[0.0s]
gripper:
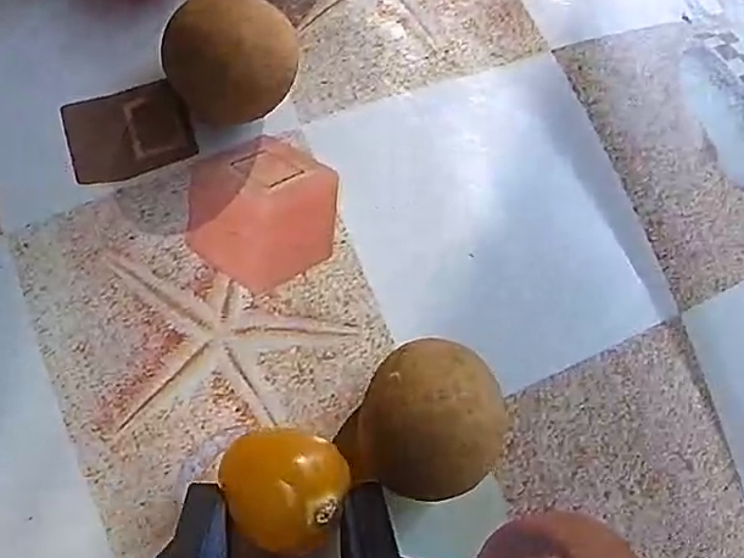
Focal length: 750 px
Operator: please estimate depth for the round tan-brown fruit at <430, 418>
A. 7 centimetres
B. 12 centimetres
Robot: B. 12 centimetres
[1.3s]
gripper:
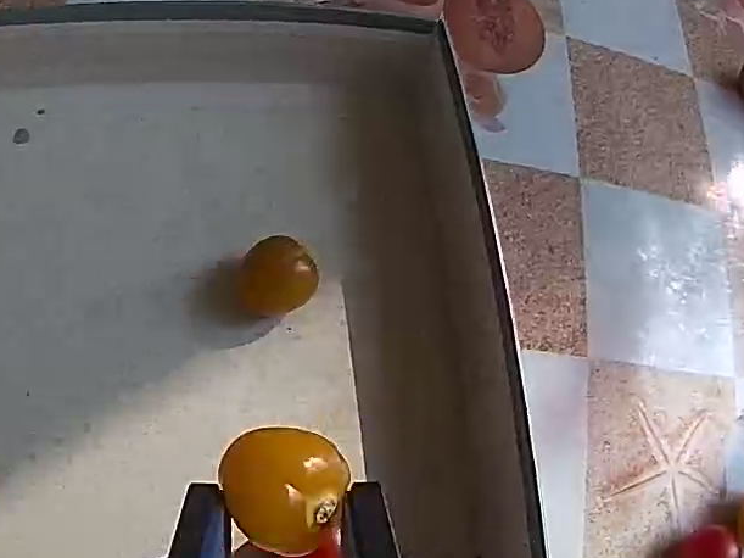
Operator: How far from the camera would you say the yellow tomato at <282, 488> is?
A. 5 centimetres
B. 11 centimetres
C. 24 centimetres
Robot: B. 11 centimetres
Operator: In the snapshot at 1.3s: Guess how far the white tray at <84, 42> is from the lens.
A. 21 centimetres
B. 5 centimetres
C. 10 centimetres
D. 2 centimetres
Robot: A. 21 centimetres
